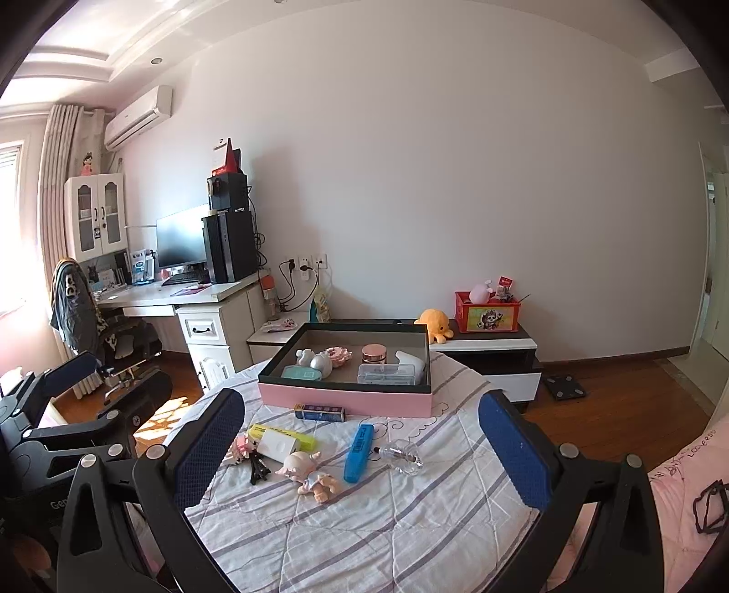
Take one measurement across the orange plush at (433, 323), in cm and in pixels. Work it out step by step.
True size ≈ 18.2 cm
Edges: (424, 311), (446, 340)
Apparent size = sqrt((446 - 424)^2 + (340 - 311)^2) = 36 px
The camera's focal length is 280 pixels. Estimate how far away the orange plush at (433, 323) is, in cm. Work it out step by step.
Depth = focal length * true size / apparent size = 280 * 18.2 / 36 = 141.6 cm
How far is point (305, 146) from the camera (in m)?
1.404
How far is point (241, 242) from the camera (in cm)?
140.4
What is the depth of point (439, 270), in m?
1.525
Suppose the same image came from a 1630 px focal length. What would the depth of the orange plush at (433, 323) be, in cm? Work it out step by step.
Depth = focal length * true size / apparent size = 1630 * 18.2 / 36 = 824.1 cm
